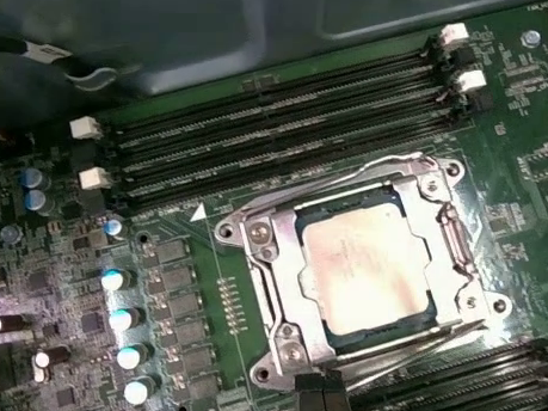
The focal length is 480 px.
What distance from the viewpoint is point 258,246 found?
7.11 inches

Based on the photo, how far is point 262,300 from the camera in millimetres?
178

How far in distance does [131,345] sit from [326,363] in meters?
0.072

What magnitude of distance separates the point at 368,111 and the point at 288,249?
6.5 cm

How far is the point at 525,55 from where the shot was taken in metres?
0.199

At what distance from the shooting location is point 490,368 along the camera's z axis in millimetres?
173

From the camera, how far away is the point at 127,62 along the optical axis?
179 millimetres

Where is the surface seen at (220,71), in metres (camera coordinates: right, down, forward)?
(-0.022, -0.056, 0.198)

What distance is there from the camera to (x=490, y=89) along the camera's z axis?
0.645ft

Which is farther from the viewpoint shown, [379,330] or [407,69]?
[407,69]

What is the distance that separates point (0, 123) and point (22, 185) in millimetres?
25

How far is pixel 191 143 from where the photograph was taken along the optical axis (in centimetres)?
19.1

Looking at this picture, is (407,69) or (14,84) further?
(407,69)

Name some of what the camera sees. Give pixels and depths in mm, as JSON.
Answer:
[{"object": "cpu", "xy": [364, 268], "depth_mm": 176}]

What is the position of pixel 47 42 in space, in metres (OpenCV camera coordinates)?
(-0.074, -0.053, 0.156)

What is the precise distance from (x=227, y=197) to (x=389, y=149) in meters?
0.068

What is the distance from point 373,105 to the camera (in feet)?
0.640

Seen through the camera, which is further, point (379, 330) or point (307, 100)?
point (307, 100)
